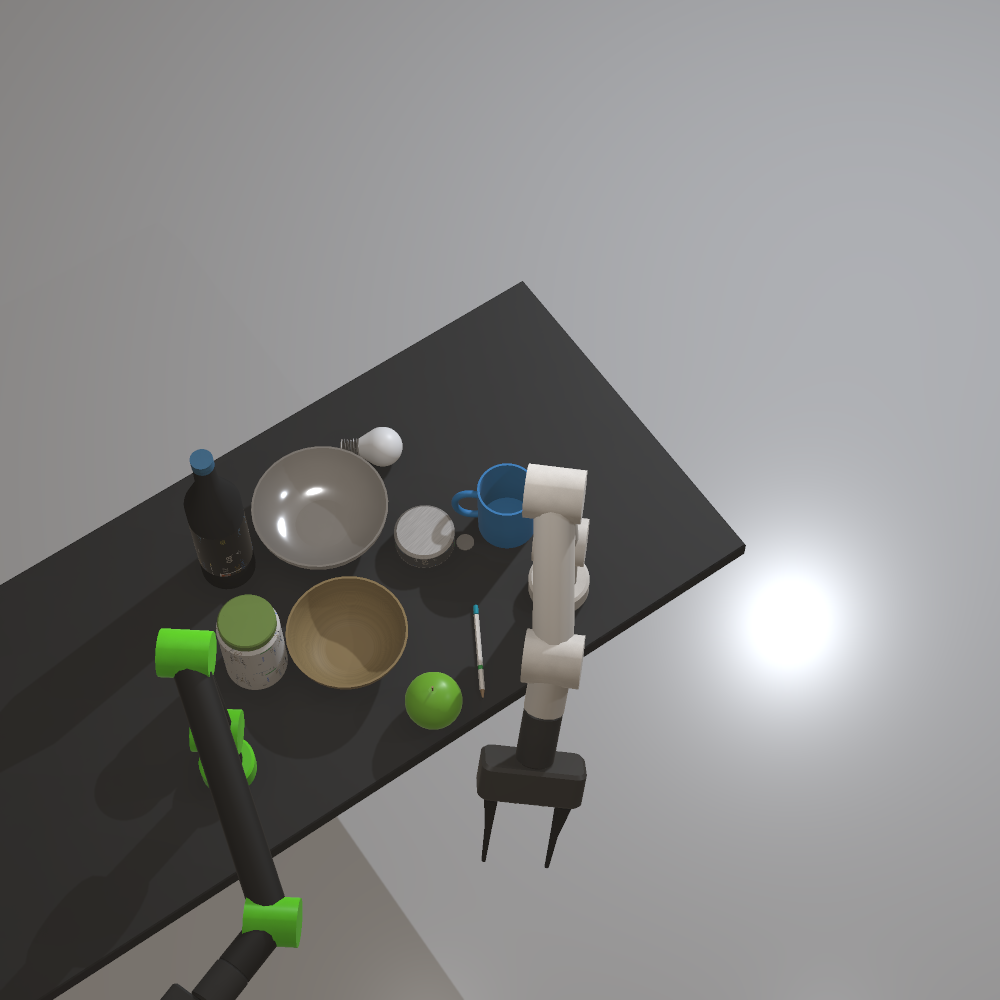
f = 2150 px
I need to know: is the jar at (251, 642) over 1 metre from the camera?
yes
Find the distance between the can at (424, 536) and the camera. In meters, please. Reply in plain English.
The range from the camera to the can at (424, 536) is 3.00 metres.
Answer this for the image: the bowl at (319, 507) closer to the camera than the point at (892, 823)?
yes
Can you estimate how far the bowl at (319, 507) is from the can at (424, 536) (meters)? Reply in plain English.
The actual distance between the can at (424, 536) and the bowl at (319, 507) is close to 0.17 metres.
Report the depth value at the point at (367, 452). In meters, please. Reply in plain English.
The point at (367, 452) lies at roughly 3.06 metres from the camera.
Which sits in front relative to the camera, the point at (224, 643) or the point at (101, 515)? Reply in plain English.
Of the two, the point at (224, 643) and the point at (101, 515), the one nearest the camera is the point at (224, 643).
